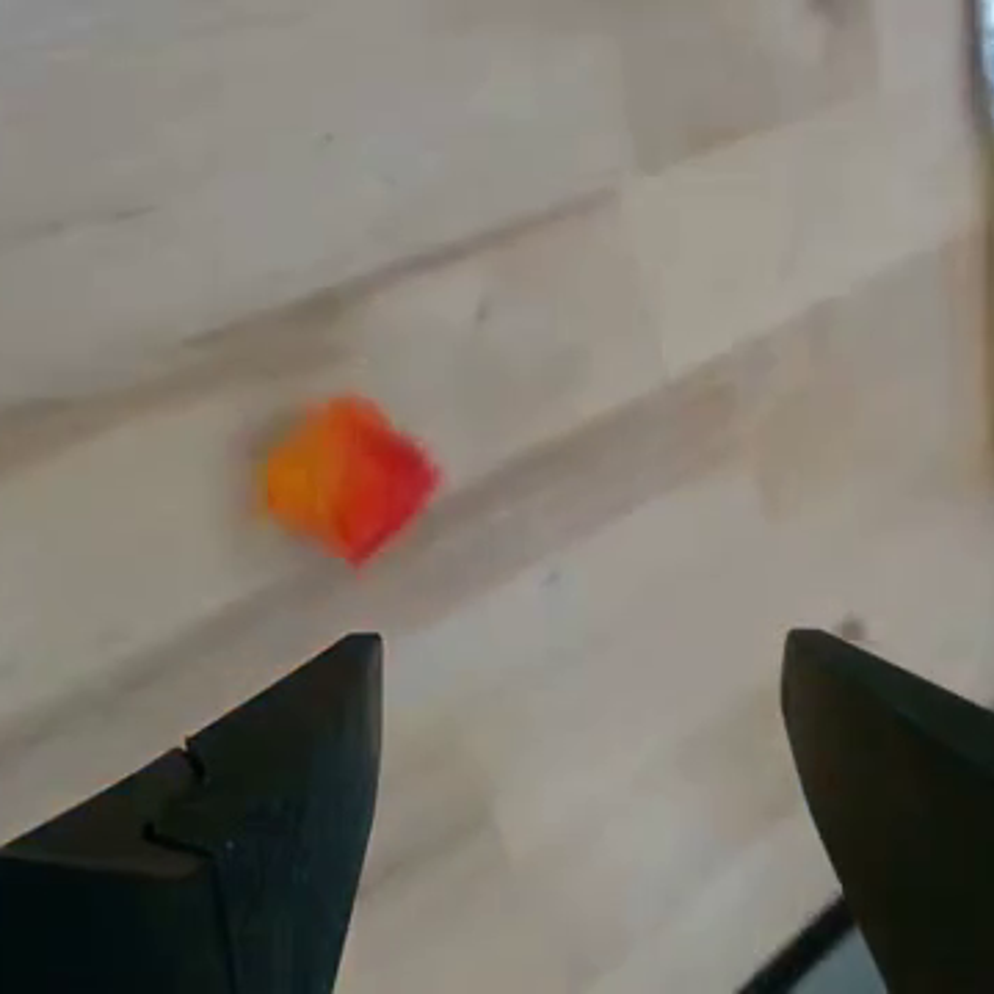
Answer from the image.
Q1. With the gripper opened to 10 mm, will the small orange-red fruit fit between the fingers?
A1. No.

Q2. Tell me the distance from the viewpoint to the small orange-red fruit. (Unit: mm) Tell me briefly.
A2. Maybe 151 mm.

